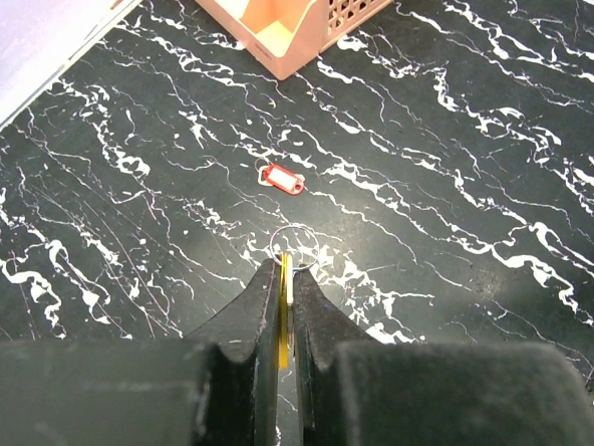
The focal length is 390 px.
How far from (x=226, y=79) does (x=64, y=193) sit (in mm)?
241

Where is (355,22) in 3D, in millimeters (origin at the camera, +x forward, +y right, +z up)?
(517, 78, 265)

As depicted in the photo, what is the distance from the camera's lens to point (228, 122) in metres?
0.481

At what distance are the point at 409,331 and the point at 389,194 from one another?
0.149m

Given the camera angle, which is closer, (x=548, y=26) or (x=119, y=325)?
(x=119, y=325)

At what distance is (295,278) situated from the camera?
4.92 inches

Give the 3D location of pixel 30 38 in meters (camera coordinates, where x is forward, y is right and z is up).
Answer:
(0.496, -0.344, 0.238)

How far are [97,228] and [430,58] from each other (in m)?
0.457

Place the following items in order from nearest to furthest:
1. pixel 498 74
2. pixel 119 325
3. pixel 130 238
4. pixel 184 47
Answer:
pixel 119 325 < pixel 130 238 < pixel 498 74 < pixel 184 47

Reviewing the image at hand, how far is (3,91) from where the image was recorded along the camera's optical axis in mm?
496

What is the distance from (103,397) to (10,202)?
536 millimetres

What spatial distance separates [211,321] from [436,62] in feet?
1.668

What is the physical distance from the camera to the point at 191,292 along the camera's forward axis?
414mm

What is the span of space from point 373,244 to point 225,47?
1.072ft

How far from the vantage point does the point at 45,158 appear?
0.475m

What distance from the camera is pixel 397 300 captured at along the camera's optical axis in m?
0.404

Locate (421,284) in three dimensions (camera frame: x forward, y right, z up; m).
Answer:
(0.409, 0.129, -0.064)

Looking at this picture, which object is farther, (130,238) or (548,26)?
(548,26)

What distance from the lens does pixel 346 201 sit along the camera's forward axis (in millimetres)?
441

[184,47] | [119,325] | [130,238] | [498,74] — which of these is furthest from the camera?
[184,47]

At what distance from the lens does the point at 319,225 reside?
433 millimetres

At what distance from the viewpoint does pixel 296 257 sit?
42.3 centimetres

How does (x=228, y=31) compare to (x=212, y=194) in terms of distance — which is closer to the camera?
(x=212, y=194)
